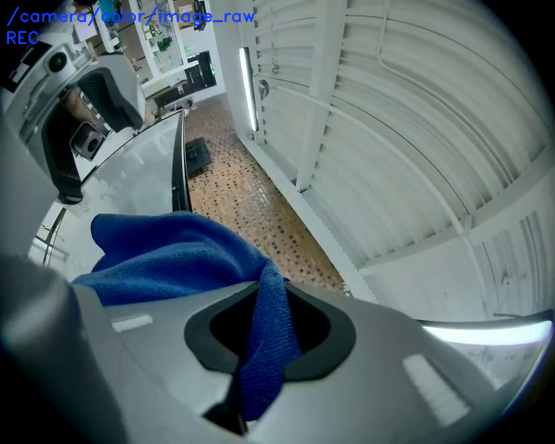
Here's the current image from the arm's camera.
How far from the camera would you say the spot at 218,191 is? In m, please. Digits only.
2.0
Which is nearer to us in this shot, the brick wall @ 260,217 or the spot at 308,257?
spot at 308,257
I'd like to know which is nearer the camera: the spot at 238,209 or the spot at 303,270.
spot at 303,270
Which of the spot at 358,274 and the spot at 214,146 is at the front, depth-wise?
spot at 358,274
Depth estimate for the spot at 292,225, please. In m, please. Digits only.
1.7
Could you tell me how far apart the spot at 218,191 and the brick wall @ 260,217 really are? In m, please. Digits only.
0.8
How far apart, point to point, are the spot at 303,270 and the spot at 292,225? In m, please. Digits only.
0.6
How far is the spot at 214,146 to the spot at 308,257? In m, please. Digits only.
2.9
